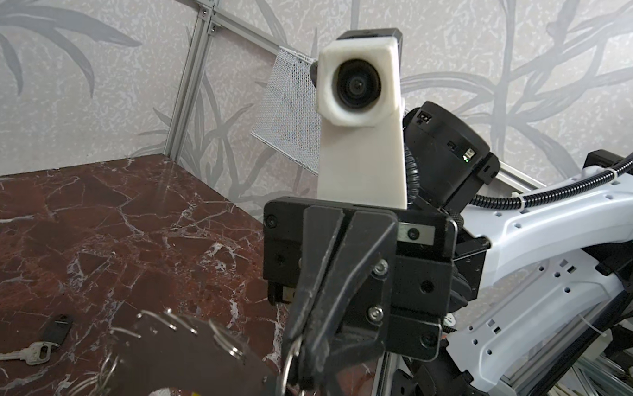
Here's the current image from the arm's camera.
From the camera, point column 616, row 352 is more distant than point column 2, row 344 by 770 mm.
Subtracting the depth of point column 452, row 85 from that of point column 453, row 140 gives -436 mm.
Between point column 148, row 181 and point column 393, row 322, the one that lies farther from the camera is point column 148, row 181.
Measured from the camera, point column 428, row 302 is 162 mm away.
